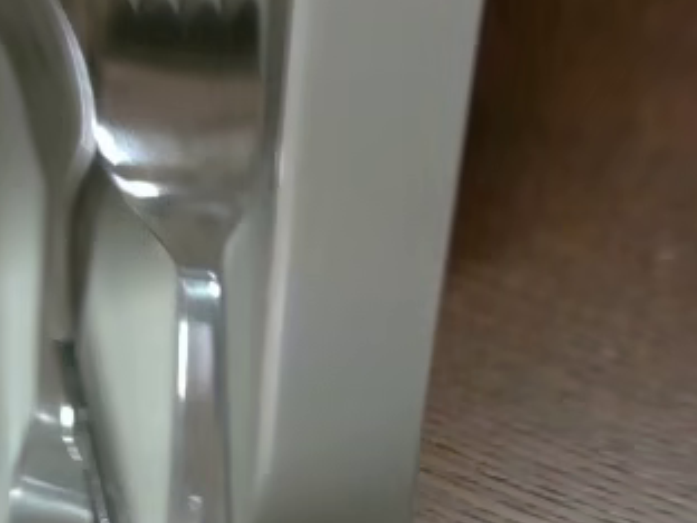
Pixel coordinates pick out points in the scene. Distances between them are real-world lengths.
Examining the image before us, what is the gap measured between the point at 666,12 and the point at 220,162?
0.070 metres

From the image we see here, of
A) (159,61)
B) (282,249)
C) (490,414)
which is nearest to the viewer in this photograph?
(282,249)

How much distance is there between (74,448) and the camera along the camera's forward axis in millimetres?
134

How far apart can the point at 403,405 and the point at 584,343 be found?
55 millimetres

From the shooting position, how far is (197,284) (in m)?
0.122

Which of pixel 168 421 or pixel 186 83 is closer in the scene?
pixel 186 83

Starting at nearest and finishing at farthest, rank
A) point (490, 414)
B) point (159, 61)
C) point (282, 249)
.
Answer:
point (282, 249) → point (159, 61) → point (490, 414)

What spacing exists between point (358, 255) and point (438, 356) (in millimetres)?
57

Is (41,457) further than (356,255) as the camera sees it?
Yes

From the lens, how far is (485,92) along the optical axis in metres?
0.120

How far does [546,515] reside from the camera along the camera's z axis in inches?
5.13

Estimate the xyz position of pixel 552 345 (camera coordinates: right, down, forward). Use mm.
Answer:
(34, 14, 124)

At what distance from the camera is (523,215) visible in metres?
0.122

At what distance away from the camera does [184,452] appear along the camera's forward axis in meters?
0.130

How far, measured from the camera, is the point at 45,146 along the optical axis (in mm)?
126

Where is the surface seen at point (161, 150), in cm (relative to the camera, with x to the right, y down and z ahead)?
(-2.8, -1.7, 10.8)

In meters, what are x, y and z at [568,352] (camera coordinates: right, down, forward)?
(0.036, 0.015, 0.124)

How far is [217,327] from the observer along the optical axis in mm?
123

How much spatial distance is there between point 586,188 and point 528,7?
2.9 cm

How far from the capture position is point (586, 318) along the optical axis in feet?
0.403

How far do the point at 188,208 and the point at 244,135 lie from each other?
1.5cm

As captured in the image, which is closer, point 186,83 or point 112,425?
point 186,83

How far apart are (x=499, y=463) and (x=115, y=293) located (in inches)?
2.96
